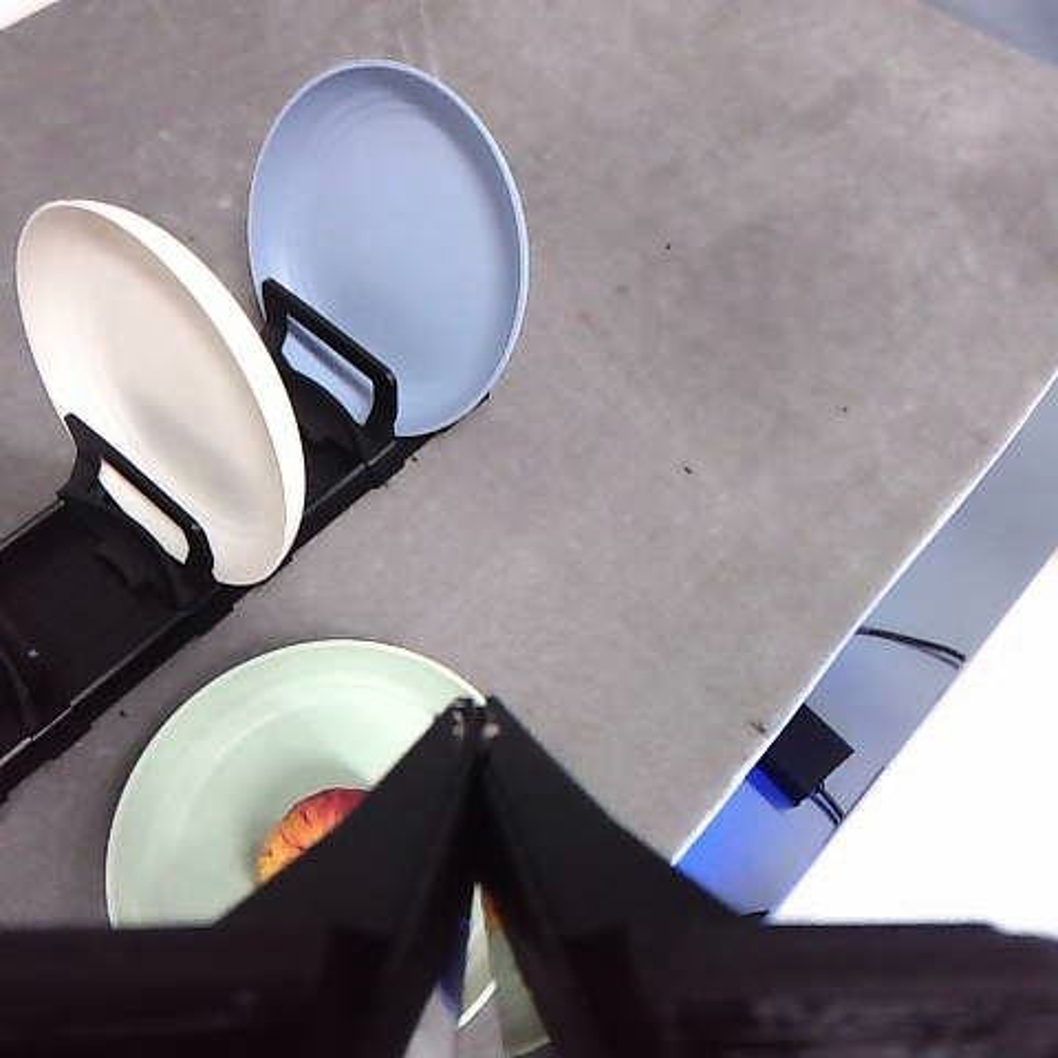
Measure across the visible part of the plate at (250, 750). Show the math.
True span ≈ 17.3 cm
Edges: (106, 891), (395, 648)
Span in the image = √((395 - 106)² + (891 - 648)²) = 378 px
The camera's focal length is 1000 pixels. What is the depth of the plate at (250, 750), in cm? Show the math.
Depth = focal length × true span / span in the image = 1000 × 17.3 / 378 = 45.8 cm
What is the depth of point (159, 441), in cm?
53.5
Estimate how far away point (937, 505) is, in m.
0.586
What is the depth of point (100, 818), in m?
0.494
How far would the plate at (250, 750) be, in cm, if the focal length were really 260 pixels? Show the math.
Depth = focal length × true span / span in the image = 260 × 17.3 / 378 = 11.9 cm
